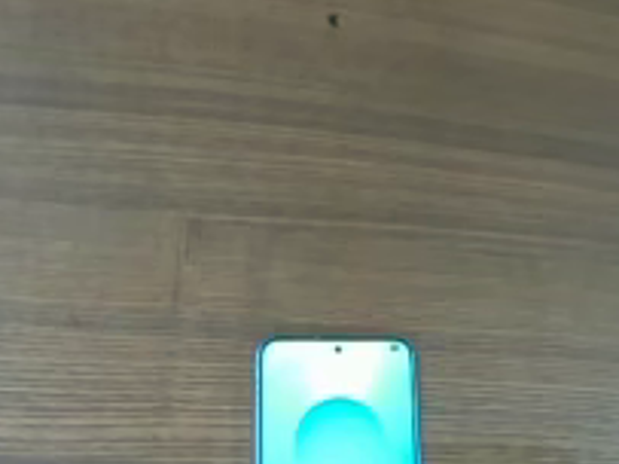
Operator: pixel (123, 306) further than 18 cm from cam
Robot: Yep
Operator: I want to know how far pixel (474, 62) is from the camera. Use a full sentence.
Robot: The estimated depth of pixel (474, 62) from the camera is 49.6 cm.
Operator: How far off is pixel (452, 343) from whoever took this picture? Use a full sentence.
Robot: The camera sees pixel (452, 343) at a depth of 45.5 cm.
